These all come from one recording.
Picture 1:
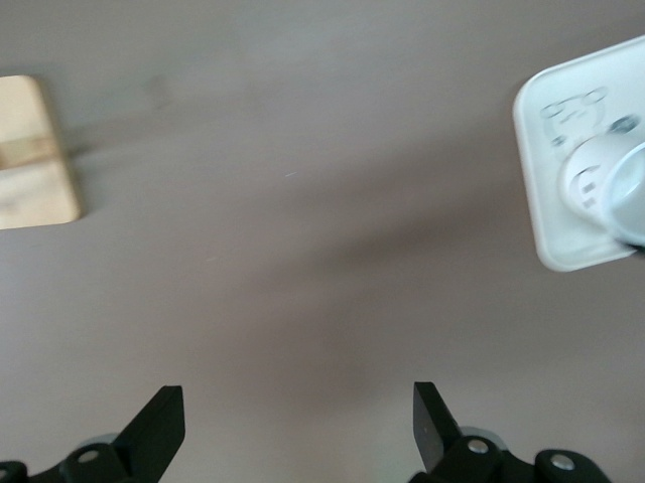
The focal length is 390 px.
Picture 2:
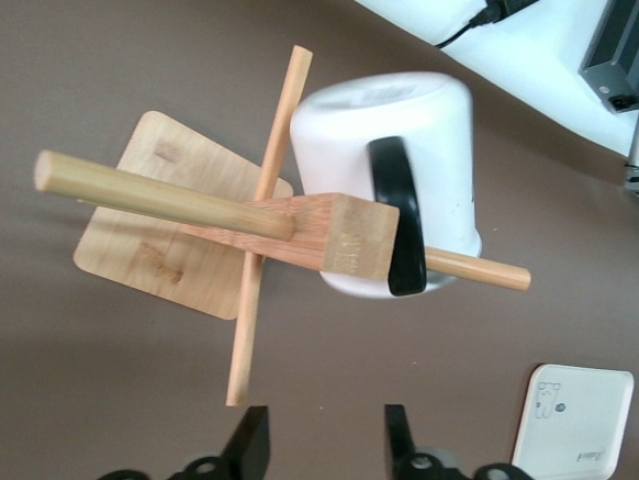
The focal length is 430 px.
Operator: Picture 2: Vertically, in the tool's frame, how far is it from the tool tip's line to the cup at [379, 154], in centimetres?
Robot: up 10.4cm
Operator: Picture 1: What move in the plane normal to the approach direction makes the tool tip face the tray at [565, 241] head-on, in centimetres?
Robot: right 27.8cm, up 4.3cm
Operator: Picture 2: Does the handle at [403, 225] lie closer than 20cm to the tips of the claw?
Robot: yes
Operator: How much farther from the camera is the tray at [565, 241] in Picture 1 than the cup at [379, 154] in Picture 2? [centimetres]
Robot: 27.8cm
